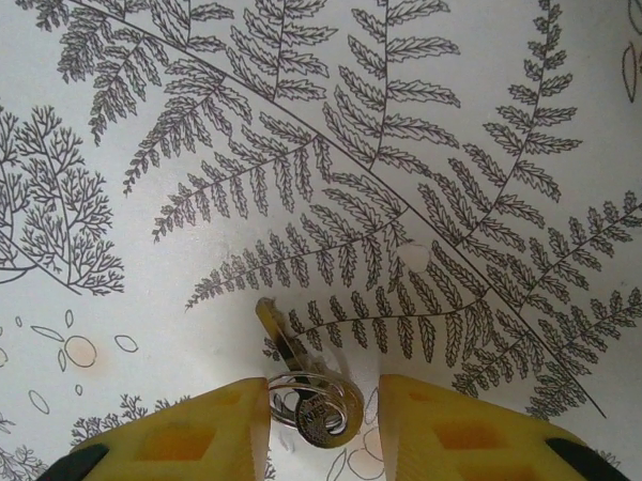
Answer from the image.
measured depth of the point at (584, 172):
3 inches
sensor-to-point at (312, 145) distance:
3 inches
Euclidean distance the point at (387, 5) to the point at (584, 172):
2 inches
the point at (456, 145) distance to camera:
3 inches
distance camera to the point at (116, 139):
4 inches
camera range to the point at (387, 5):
3 inches
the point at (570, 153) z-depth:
3 inches
